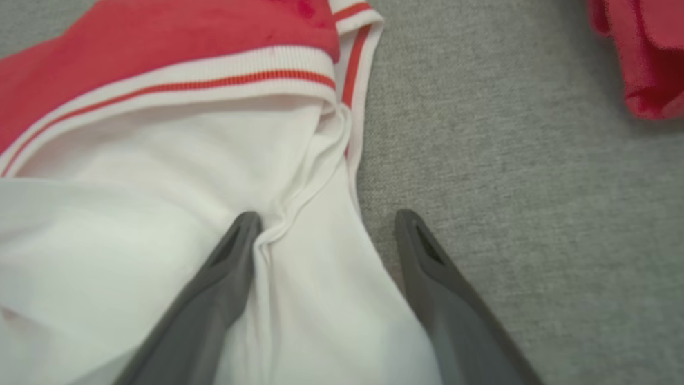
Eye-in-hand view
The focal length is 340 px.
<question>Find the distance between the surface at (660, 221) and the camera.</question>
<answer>Roughly 3.7 inches.</answer>
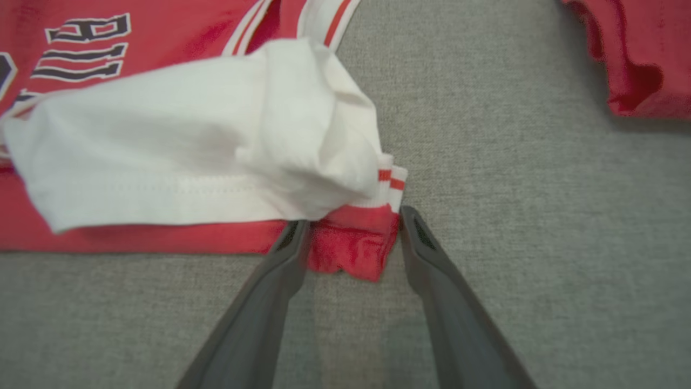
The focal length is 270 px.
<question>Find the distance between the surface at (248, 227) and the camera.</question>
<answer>Roughly 3.7 inches.</answer>
